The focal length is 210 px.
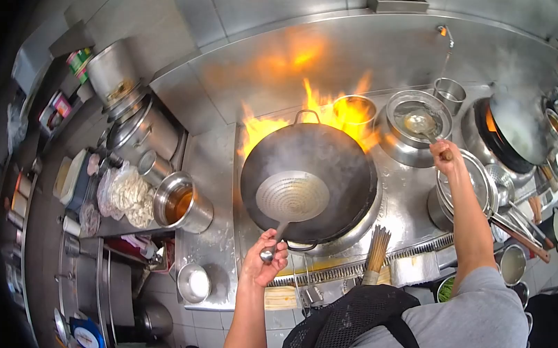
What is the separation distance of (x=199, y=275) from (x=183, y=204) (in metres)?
0.31

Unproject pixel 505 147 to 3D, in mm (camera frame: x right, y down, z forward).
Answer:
(959, -114, 521)

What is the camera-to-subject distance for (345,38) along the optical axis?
2.710 feet

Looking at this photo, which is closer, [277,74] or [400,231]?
[400,231]

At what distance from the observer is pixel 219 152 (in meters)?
1.09

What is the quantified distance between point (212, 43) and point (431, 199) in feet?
3.82

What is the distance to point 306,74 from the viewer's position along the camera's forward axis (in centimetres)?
101.5

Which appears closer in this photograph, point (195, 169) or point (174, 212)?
point (174, 212)

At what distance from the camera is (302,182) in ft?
2.54

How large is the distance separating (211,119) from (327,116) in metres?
0.80

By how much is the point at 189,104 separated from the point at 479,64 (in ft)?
5.75

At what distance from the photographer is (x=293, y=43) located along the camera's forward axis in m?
0.87

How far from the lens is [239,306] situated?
0.39m

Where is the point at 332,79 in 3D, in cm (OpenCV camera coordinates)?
(27.0, -50.7, 103.8)

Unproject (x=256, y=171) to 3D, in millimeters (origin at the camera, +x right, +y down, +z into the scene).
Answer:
(-78, -10, 740)

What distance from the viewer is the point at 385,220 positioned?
2.398 ft

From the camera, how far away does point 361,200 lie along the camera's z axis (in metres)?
0.63

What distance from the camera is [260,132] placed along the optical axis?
2.637 feet

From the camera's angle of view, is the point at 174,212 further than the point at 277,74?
No

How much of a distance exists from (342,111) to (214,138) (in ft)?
2.40

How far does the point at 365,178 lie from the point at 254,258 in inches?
16.89
